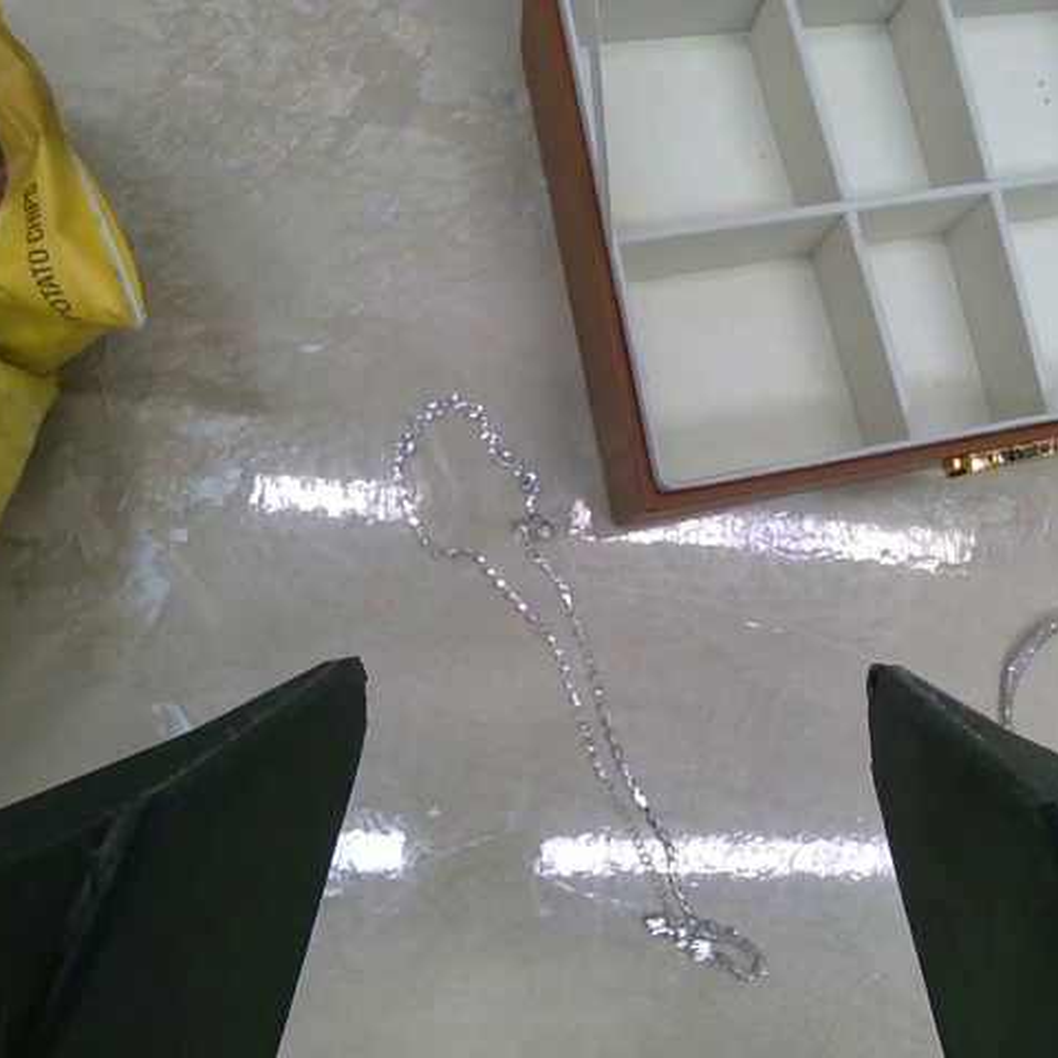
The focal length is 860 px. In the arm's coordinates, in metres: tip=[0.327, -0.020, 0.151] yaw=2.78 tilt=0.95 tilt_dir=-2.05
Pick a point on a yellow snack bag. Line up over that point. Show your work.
Yellow snack bag: at (36, 258)
Where the gripper would land: (559, 650)
Error right in the image ~ -0.126 m
Error up in the image ~ 0.090 m
Image right, in the arm's axes = (cos(yaw), sin(yaw)) = (cos(2.78), sin(2.78)) = (-0.935, 0.354)
Image up, in the arm's axes = (-sin(yaw), cos(yaw)) = (-0.354, -0.935)
Move = error right * image right + error up * image up = -0.126 * (-0.935, 0.354) + 0.090 * (-0.354, -0.935) = (0.086, -0.129) m
Target = tip + move = (0.327, -0.020) + (0.086, -0.129) = (0.413, -0.149) m
Length of the move = sqrt(0.086**2 + (-0.129)**2) = 0.155 m
Lined up before the move (within 0.02 m)? 0.155 >= 0.02, so no
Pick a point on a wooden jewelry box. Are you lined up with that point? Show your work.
Wooden jewelry box: at (873, 236)
Where the gripper would land: (559, 650)
Error right in the image ~ 0.106 m
Error up in the image ~ 0.145 m
Image right, in the arm's axes = (cos(yaw), sin(yaw)) = (cos(2.78), sin(2.78)) = (-0.935, 0.354)
Image up, in the arm's axes = (-sin(yaw), cos(yaw)) = (-0.354, -0.935)
Move = error right * image right + error up * image up = 0.106 * (-0.935, 0.354) + 0.145 * (-0.354, -0.935) = (-0.150, -0.098) m
Target = tip + move = (0.327, -0.020) + (-0.150, -0.098) = (0.177, -0.118) m
Length of the move = sqrt((-0.150)**2 + (-0.098)**2) = 0.179 m
Lined up (within 0.02 m)? 0.179 >= 0.02, so no
